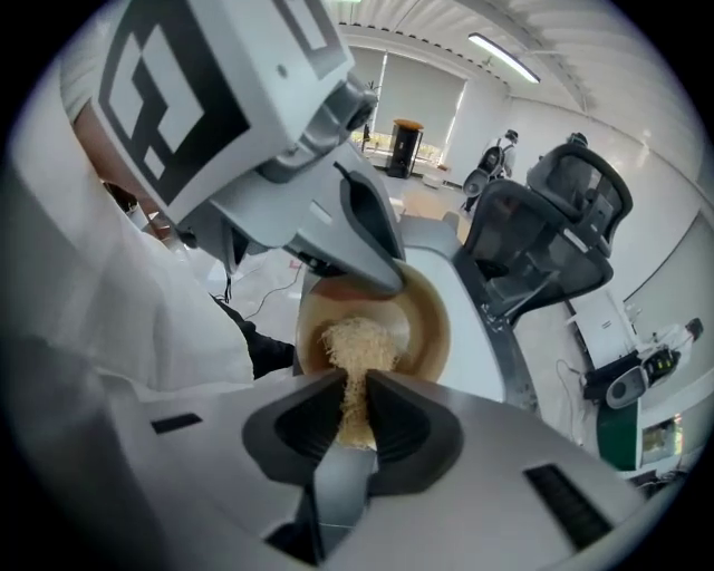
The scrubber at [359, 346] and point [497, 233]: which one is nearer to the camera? The scrubber at [359, 346]
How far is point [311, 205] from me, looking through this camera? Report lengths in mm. 78 mm
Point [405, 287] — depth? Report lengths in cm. 14.0 cm
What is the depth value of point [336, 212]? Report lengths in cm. 9.1 cm
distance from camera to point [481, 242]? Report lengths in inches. 18.3 in
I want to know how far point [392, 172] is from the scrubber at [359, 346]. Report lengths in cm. 371.8 cm
